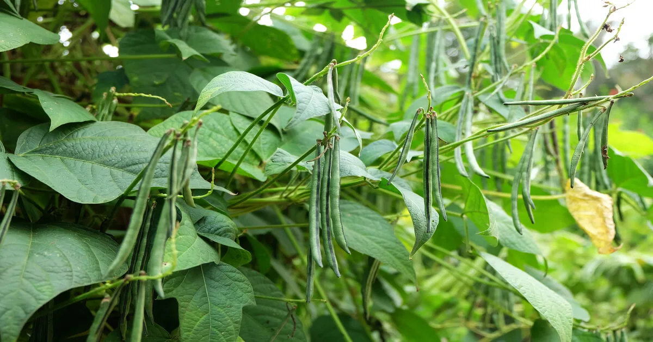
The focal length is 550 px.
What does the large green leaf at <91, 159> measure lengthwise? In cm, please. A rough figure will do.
12 cm
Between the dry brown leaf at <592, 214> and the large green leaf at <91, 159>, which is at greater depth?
the dry brown leaf
